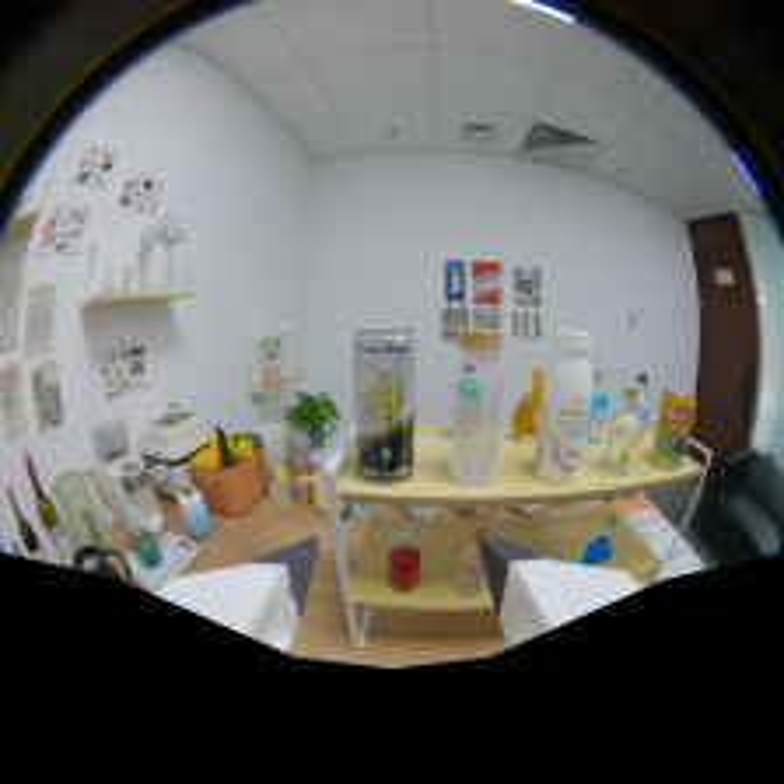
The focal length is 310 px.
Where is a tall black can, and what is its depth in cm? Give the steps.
Position in the image: (383, 404)
Edge pixels: (385, 330), (385, 477)
Size in the image = 477 - 330 = 147 px
Actual size ≈ 13.2 cm
Distance = focal length · actual size / size in the image = 310 · 13.2 / 147 = 27.8 cm
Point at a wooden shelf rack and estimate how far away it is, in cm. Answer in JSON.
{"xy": [509, 488], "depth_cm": 26.7}
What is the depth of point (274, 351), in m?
1.413
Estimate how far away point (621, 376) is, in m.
1.881
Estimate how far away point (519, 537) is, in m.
0.418
